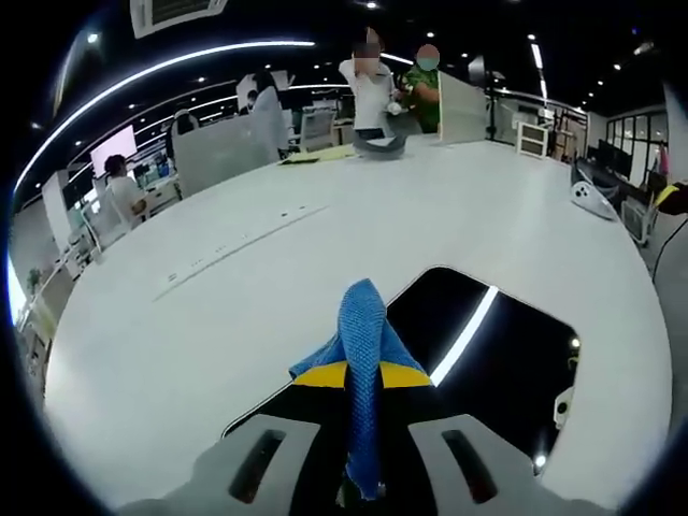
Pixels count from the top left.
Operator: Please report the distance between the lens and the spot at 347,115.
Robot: 453.3 centimeters.
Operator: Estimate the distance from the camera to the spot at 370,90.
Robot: 116.4 centimeters.
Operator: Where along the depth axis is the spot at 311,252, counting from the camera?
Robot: 24.9 centimeters.
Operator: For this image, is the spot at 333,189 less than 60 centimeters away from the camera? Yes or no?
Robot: Yes.
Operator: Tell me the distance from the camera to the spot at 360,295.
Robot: 14.0 centimeters.
